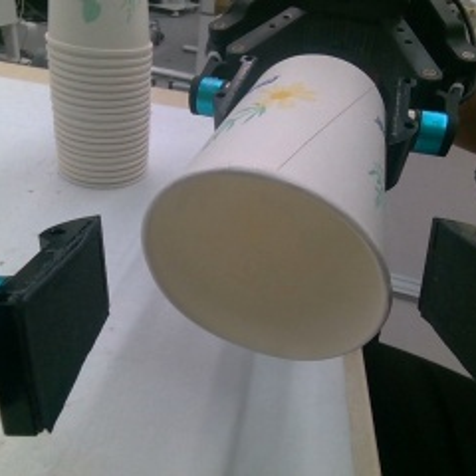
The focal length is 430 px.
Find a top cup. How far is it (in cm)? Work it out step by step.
Position in the image: (90, 24)
Edges: (48, 24), (147, 24)
Size in pixels = 147 - 48 = 99 px
Physical size: about 6.4 cm
Depth = focal length * physical size / size in pixels = 430 * 6.4 / 99 = 27.8 cm
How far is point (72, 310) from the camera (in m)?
0.086
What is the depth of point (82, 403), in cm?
18.6
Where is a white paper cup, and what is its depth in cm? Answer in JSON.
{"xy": [262, 231], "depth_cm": 10.7}
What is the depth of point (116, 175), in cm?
32.6
